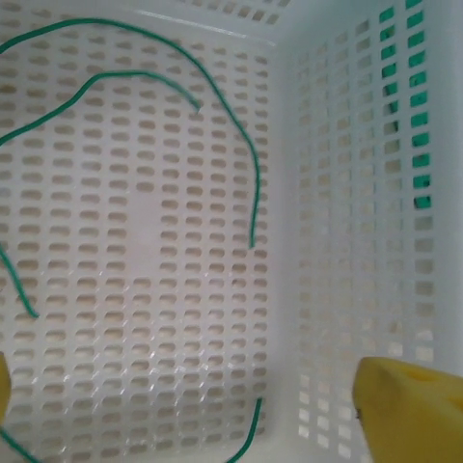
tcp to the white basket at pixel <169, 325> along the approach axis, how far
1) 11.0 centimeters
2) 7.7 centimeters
1)
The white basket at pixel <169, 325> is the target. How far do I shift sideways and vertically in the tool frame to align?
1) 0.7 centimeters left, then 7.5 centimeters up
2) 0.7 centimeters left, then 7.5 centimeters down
2)
